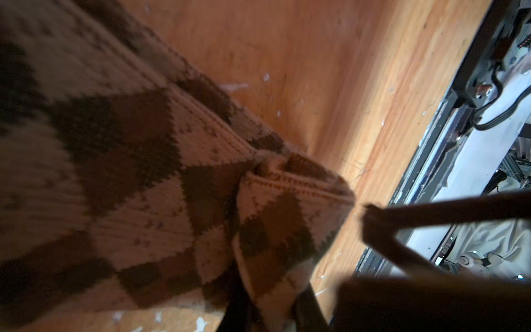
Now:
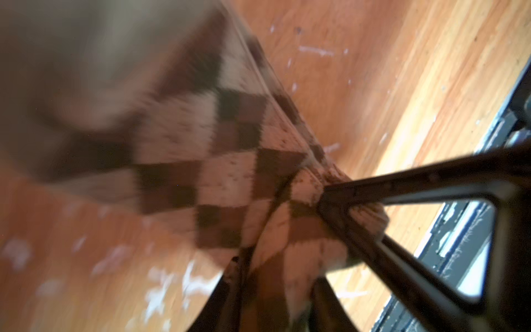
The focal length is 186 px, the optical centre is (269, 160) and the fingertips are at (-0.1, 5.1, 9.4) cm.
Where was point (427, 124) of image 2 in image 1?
[376, 132]
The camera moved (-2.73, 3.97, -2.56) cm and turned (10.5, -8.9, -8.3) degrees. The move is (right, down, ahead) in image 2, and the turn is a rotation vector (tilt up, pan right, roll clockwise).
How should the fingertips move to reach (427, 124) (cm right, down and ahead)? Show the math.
Match in image 1: (376, 132)
Lens distortion: small
Corrected for the turn = (376, 132) rotated by (-10.5, 8.9, 8.3) degrees = (419, 185)
Shift in y = 185 - 124 = 61 px
Pixels from centre = 185 - 160 = 25 px
Depth = (focal length * move down - pixels from centre * move ahead) / shift = (186 * 3.97 - 25 * (-2.56)) / 61 = (738.42 - (-64)) / 61 = 802.42 / 61 = 13.2 cm
Right of the camera: about 11.2 cm
Down from the camera: about -2.3 cm
Offset = (right, down, depth) - fingertips = (11.2, -2.3, 13.2) - (-0.1, 5.1, 9.4) = (11.3, -7.4, 3.8) cm
Between the fingers? no
